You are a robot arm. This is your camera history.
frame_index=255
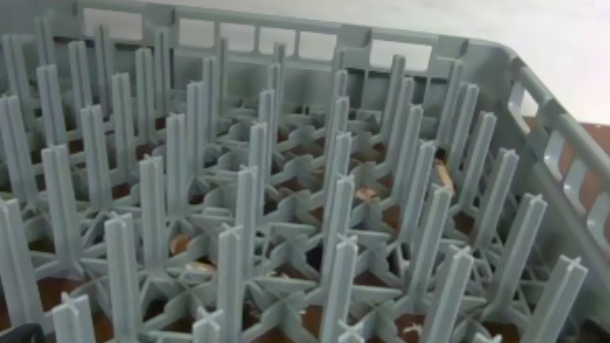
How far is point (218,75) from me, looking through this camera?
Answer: 52.2 centimetres
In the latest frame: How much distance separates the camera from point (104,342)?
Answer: 28.7 centimetres
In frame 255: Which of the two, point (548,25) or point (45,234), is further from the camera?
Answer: point (548,25)
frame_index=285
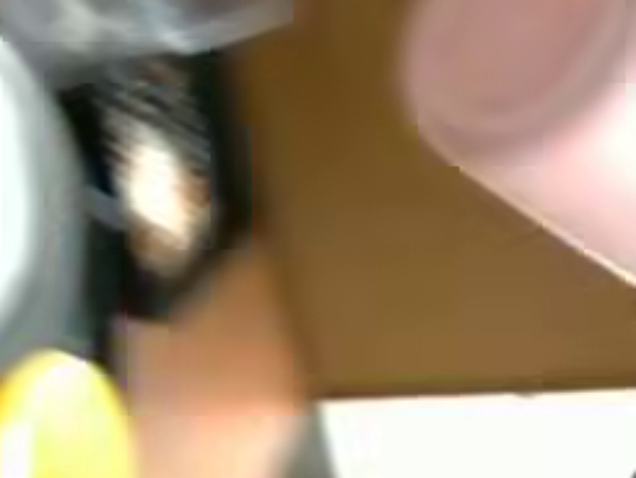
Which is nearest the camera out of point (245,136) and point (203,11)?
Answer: point (203,11)
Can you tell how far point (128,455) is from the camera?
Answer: 49.1 centimetres
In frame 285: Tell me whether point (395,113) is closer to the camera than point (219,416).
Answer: no
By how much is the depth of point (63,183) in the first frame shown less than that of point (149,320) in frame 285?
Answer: 22.6 centimetres
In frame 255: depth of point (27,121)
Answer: 46.2 centimetres
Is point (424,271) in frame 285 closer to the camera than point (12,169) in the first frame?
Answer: no
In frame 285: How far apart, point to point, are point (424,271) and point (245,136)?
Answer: 20.7 centimetres
